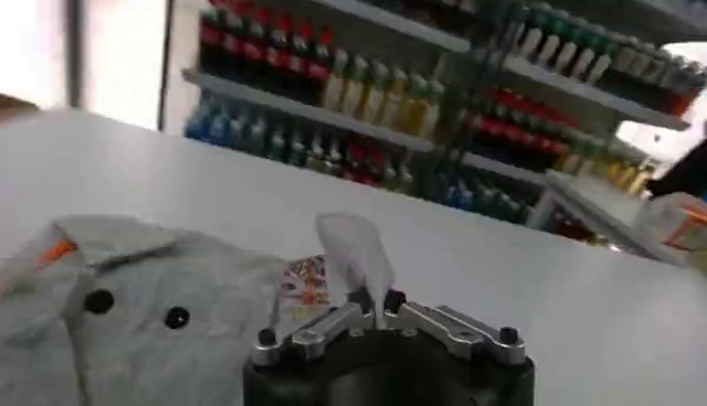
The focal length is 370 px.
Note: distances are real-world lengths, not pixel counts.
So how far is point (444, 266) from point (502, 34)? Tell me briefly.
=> Somewhere around 94.6 cm.
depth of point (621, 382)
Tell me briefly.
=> About 34.8 cm from the camera.
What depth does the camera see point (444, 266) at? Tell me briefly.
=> 43.8 cm, roughly.
